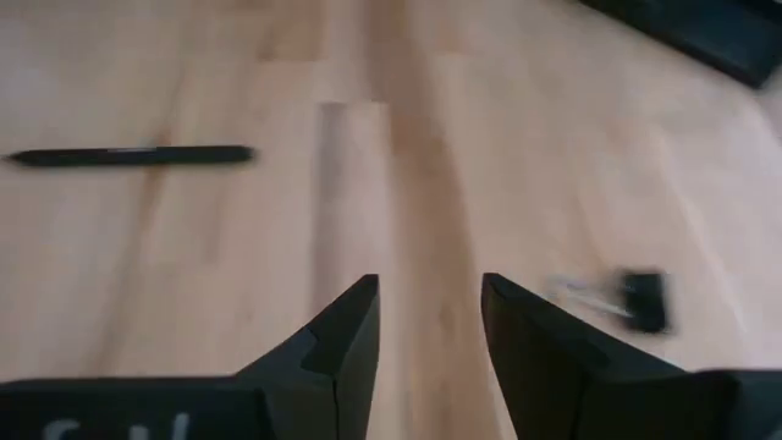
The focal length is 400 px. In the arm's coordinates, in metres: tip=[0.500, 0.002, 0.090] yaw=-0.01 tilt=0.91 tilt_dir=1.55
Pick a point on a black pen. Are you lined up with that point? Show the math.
Black pen: pixel (208, 154)
Going straight down, the gripper lands at: (417, 360)
Error right in the image ~ -0.120 m
Error up in the image ~ 0.112 m
Image right, in the arm's axes = (cos(yaw), sin(yaw)) = (cos(-0.01), sin(-0.01)) = (1.000, -0.010)
Image up, in the arm's axes = (-sin(yaw), cos(yaw)) = (0.010, 1.000)
Move = error right * image right + error up * image up = -0.120 * (1.000, -0.010) + 0.112 * (0.010, 1.000) = (-0.119, 0.113) m
Target = tip + move = (0.500, 0.002) + (-0.119, 0.113) = (0.381, 0.115) m
Length of the move = sqrt((-0.119)**2 + 0.113**2) = 0.164 m
Lined up (within 0.02 m)? 0.164 >= 0.02, so no
